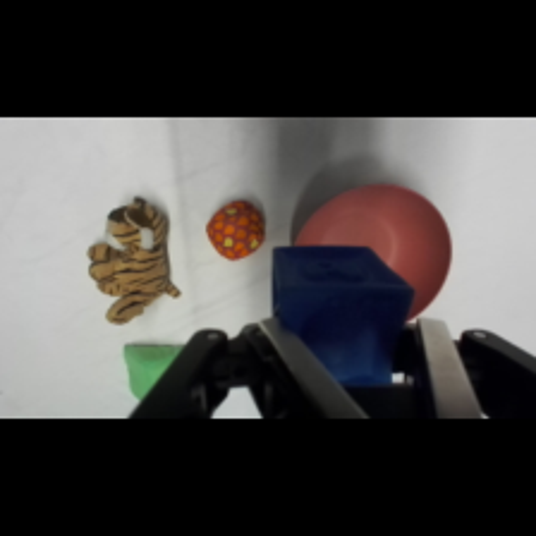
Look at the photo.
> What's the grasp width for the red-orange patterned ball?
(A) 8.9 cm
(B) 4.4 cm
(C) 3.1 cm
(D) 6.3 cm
D
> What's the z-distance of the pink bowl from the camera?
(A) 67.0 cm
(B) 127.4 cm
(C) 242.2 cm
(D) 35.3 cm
D
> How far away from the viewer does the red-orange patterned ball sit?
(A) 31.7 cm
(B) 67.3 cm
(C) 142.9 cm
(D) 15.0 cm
A
